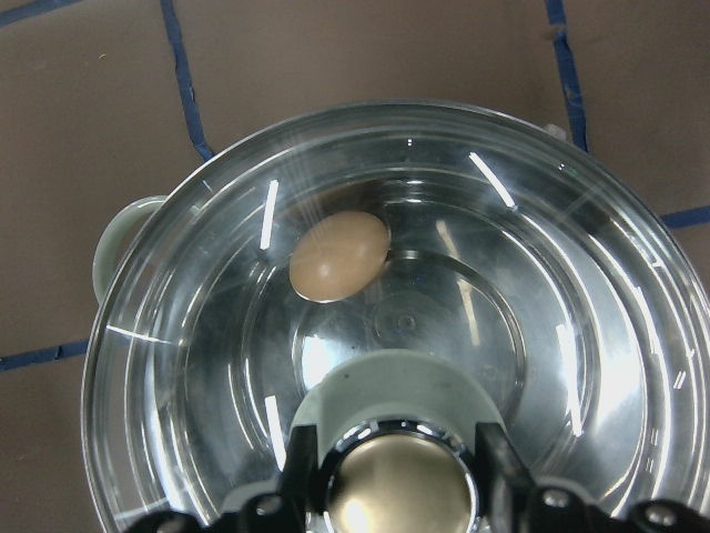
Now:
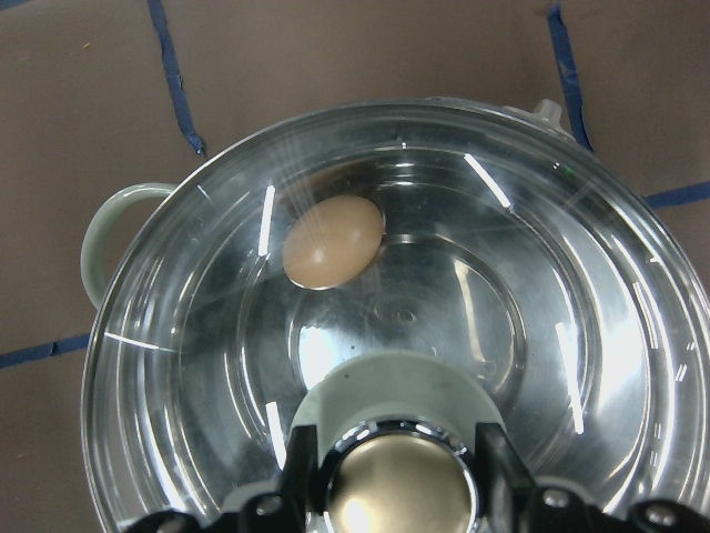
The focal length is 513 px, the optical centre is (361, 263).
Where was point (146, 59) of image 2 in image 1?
[160, 71]
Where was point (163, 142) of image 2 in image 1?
[174, 152]
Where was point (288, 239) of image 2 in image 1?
[297, 249]
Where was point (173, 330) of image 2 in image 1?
[180, 339]
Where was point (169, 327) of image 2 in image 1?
[176, 336]
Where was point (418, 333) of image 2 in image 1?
[420, 348]
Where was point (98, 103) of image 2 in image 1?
[111, 113]
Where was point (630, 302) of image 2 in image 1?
[629, 325]
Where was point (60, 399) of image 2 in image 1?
[63, 402]
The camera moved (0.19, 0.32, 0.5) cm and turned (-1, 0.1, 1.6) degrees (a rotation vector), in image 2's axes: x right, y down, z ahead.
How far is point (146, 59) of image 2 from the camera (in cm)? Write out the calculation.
Match in image 1: (160, 71)
Lens distortion: small
Corrected for the turn = (160, 71) rotated by (1, -0.1, -1.6) degrees = (152, 66)
Parallax in y = 66 - 59 = 7 px, too small to triangulate
Estimated depth ≈ 33.7 cm
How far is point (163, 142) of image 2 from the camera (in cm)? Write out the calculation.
Match in image 1: (174, 152)
Lens distortion: small
Corrected for the turn = (174, 152) rotated by (1, -0.1, -1.6) degrees = (169, 148)
Parallax in x = 169 - 163 = 6 px, too small to triangulate
Estimated depth ≈ 34.1 cm
